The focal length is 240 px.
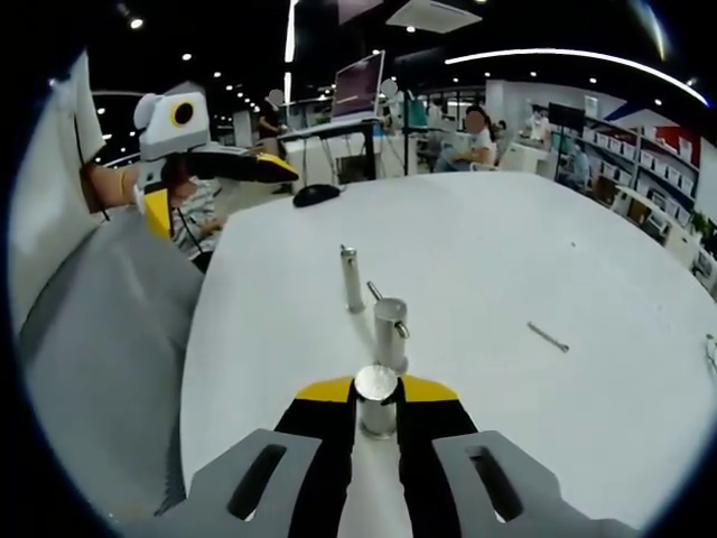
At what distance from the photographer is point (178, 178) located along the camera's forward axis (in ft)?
0.629

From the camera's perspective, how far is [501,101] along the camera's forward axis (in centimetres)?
383.8

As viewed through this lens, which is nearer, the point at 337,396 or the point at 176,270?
the point at 337,396

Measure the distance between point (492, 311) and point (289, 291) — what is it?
218 mm

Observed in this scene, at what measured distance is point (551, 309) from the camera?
20.3 centimetres

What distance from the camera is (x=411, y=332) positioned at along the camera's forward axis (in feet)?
0.664

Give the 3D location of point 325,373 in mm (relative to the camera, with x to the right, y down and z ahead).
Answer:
(-35, 79, 171)

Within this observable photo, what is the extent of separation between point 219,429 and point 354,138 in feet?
6.849

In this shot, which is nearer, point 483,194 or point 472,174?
point 483,194

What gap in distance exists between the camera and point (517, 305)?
216 mm

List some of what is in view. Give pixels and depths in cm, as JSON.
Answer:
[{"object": "loose cotter pin", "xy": [547, 335], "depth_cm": 17.8}]

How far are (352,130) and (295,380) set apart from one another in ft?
2.309

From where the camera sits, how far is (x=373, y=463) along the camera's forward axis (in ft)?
0.371

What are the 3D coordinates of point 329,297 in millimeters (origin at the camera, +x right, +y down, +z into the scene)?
(-43, 26, 245)

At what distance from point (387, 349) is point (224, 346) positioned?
160 millimetres

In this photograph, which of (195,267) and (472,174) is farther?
(472,174)

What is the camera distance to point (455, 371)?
165 millimetres

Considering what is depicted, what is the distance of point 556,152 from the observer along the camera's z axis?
2514 millimetres
